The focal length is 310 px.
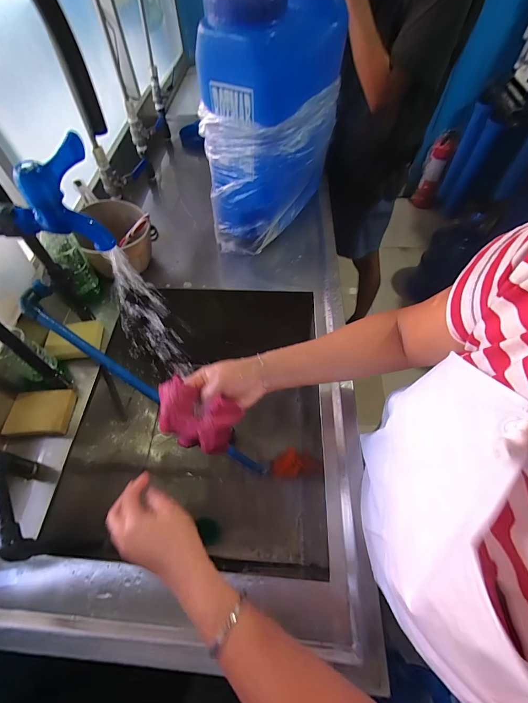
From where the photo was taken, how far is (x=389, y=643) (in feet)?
1.85

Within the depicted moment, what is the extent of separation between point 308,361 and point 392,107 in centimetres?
80.0

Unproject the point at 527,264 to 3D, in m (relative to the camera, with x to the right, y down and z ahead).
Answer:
(0.189, -0.063, 0.237)

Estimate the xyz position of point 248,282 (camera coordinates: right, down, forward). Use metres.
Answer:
(-0.039, -0.155, 0.699)

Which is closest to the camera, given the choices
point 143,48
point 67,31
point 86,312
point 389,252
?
point 67,31

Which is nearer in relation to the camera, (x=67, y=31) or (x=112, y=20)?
(x=67, y=31)

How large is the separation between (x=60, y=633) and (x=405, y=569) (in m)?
0.44

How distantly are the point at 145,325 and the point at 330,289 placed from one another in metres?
0.43

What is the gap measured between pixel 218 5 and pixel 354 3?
44.5 cm

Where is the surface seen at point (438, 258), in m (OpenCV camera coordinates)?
(0.841, -0.455, 1.570)

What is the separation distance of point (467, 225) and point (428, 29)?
979 mm

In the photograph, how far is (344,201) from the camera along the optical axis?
114.9cm

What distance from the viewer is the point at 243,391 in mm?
420

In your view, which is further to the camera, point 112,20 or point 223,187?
point 112,20

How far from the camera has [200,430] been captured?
0.38 metres

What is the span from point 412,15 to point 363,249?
0.61m

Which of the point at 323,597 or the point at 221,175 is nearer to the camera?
the point at 323,597

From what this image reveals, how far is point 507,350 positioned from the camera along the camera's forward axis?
235 mm

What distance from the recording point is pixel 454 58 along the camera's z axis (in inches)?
30.73

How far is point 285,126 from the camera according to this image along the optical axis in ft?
1.78

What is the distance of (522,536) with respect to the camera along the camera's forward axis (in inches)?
7.41

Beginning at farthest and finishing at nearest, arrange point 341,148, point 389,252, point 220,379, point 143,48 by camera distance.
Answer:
point 389,252 > point 143,48 > point 341,148 > point 220,379

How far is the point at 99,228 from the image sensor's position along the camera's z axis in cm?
28.6
